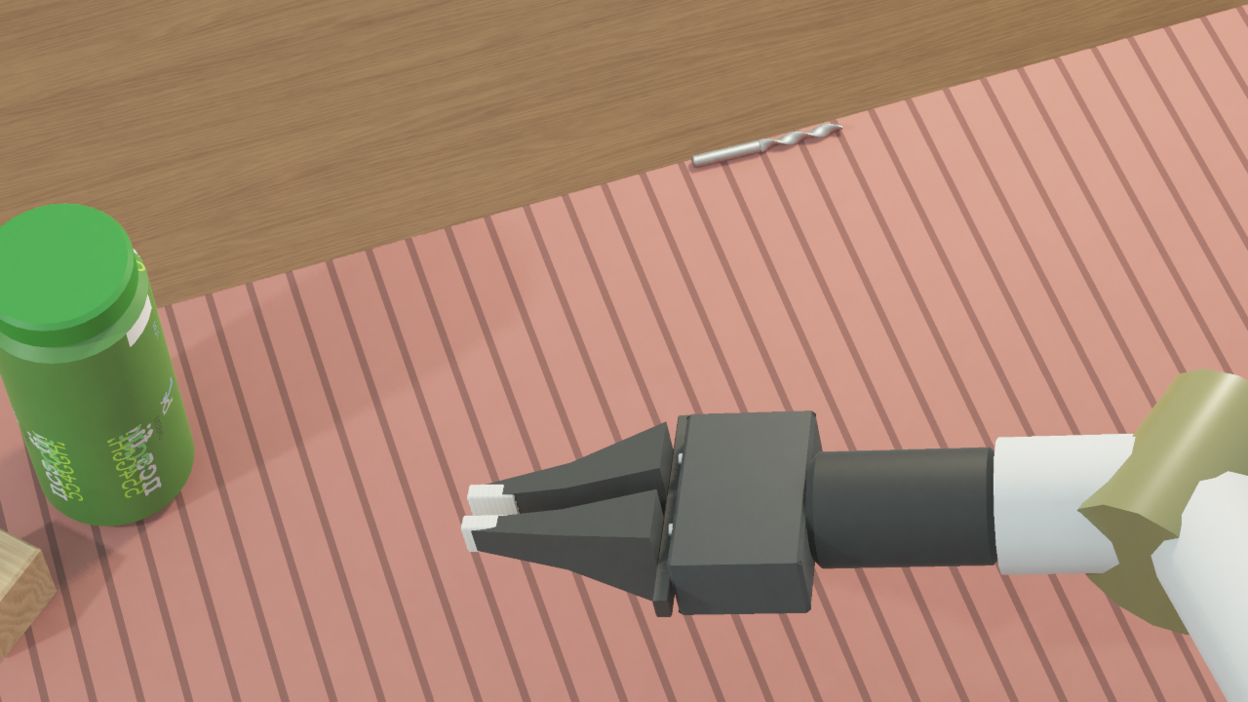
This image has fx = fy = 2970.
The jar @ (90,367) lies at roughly 116 cm from the camera.
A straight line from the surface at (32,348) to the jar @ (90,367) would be 2 cm long.
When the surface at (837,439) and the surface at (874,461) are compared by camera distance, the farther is the surface at (837,439).
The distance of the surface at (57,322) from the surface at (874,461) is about 32 cm.
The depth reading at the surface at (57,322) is 114 cm.
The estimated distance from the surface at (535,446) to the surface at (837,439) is 13 cm.
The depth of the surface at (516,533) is 110 cm.
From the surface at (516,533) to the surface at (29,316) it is 21 cm.
